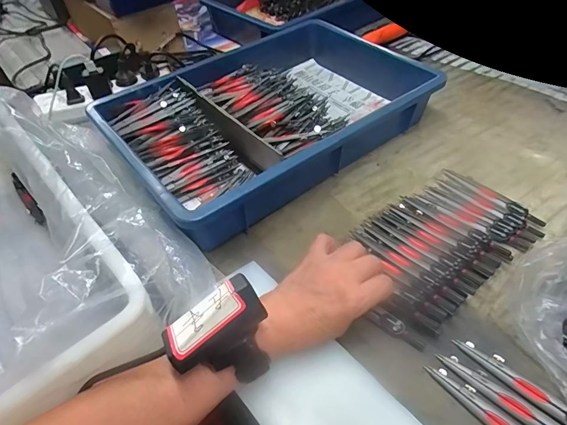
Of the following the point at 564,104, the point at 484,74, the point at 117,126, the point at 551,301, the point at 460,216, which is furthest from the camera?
the point at 484,74

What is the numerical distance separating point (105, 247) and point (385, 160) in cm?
37.8

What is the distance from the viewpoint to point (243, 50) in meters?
0.592

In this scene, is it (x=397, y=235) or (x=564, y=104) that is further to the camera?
(x=564, y=104)

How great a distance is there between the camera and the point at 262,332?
275 mm

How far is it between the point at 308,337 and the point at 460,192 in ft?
0.951

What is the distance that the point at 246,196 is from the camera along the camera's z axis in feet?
1.193

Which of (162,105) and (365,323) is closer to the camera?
(365,323)

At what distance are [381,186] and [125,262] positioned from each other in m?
0.327

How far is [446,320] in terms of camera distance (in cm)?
33.5

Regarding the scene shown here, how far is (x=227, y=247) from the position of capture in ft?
1.314

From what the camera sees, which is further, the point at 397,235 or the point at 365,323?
the point at 397,235

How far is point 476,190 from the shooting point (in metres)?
0.449

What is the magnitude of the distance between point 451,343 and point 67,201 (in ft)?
1.233

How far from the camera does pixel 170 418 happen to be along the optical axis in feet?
0.779

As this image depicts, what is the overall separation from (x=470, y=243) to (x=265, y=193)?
0.727 ft

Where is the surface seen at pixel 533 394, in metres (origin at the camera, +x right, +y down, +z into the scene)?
(0.204, 0.148, 0.289)

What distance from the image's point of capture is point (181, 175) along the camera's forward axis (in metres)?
0.462

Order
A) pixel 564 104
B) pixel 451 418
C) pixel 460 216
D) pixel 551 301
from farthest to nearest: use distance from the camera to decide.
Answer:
1. pixel 564 104
2. pixel 460 216
3. pixel 551 301
4. pixel 451 418

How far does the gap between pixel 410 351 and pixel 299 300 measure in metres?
0.117

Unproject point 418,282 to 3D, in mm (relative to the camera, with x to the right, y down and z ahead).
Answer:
(130, 67, 340)

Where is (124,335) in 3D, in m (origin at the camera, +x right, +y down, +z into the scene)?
(-0.114, 0.088, 0.254)

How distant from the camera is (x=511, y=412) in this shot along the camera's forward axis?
0.918ft
